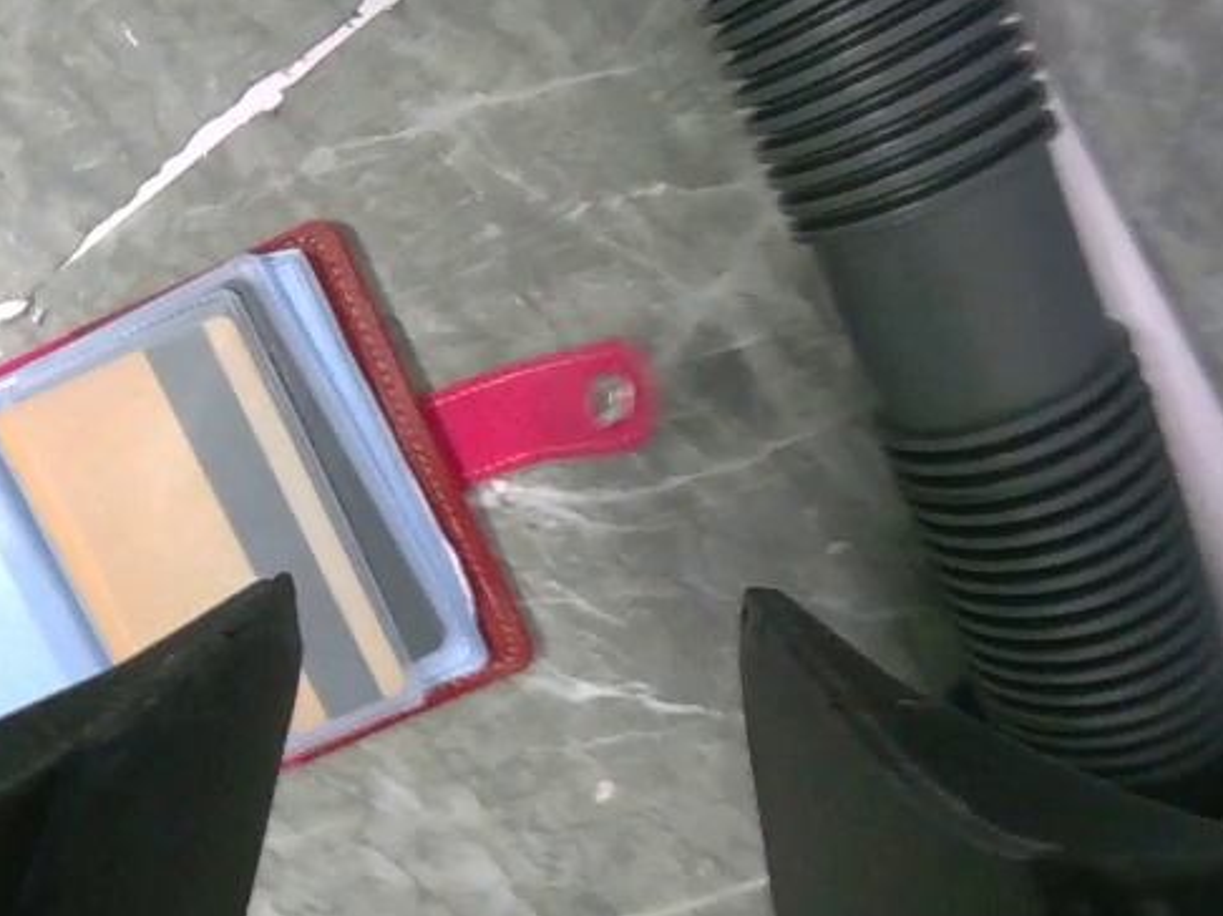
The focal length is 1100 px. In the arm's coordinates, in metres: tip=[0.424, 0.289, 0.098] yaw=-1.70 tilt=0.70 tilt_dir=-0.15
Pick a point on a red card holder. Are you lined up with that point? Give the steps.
Red card holder: pixel (562, 408)
Where the gripper would land if it went straight down: (524, 488)
Offset right in the image ≈ 0.008 m
Offset up in the image ≈ 0.017 m
Image right, in the arm's axes = (cos(yaw), sin(yaw)) = (cos(-1.70), sin(-1.70)) = (-0.129, -0.992)
Image up, in the arm's axes = (-sin(yaw), cos(yaw)) = (0.992, -0.129)
Move = offset right * image right + offset up * image up = 0.008 * (-0.129, -0.992) + 0.017 * (0.992, -0.129) = (0.016, -0.010) m
Goal = tip + move = (0.424, 0.289) + (0.016, -0.010) = (0.440, 0.279) m
Distance to move = sqrt(0.016^2 + (-0.010)^2) = 0.019 m
Lined up (within 0.02 m)? 0.019 < 0.02, so yes
